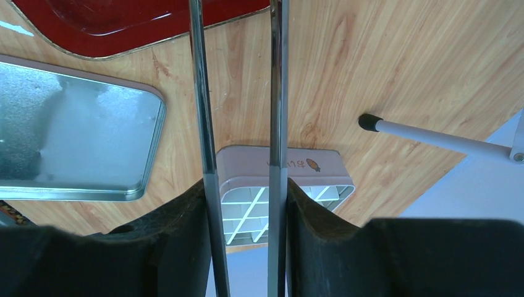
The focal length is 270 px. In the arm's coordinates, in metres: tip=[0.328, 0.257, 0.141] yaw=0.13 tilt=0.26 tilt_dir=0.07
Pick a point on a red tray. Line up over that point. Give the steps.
Red tray: pixel (99, 29)
Going straight down, the gripper lands at: (215, 59)
Offset right in the picture ~ -0.077 m
Offset up in the picture ~ 0.037 m
Picture right, in the arm's axes = (cos(yaw), sin(yaw)) = (cos(0.13), sin(0.13)) = (0.992, 0.130)
Picture up, in the arm's axes = (-sin(yaw), cos(yaw)) = (-0.130, 0.992)
Move = offset right * picture right + offset up * picture up = -0.077 * (0.992, 0.130) + 0.037 * (-0.130, 0.992) = (-0.081, 0.027) m
Goal = tip + move = (0.328, 0.257) + (-0.081, 0.027) = (0.247, 0.284) m
Length of the move = sqrt((-0.081)**2 + 0.027**2) = 0.085 m
Already lined up (within 0.02 m)? 0.085 >= 0.02, so no
